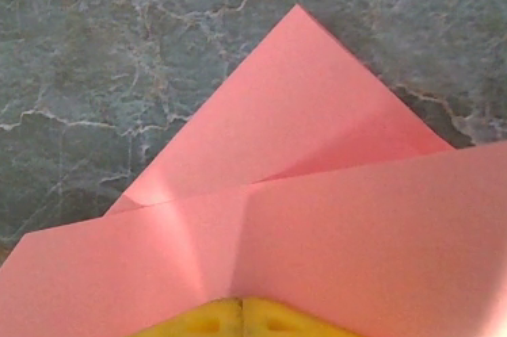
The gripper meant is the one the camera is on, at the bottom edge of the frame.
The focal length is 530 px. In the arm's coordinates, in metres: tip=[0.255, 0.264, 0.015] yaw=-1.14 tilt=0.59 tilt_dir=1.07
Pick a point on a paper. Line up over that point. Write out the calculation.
Paper: at (320, 244)
Where the gripper would land: (251, 322)
Error right in the image ≈ 0.015 m
Error up in the image ≈ 0.017 m
Image right, in the arm's axes = (cos(yaw), sin(yaw)) = (cos(-1.14), sin(-1.14)) = (0.418, -0.909)
Image up, in the arm's axes = (-sin(yaw), cos(yaw)) = (0.909, 0.418)
Move = error right · image right + error up · image up = 0.015 · (0.418, -0.909) + 0.017 · (0.909, 0.418) = (0.022, -0.007) m
New position = tip + move = (0.255, 0.264) + (0.022, -0.007) = (0.277, 0.257) m
Length of the move = √(0.022² + (-0.007)²) = 0.023 m
Already lined up (within 0.02 m)? 0.023 ≥ 0.02, so no
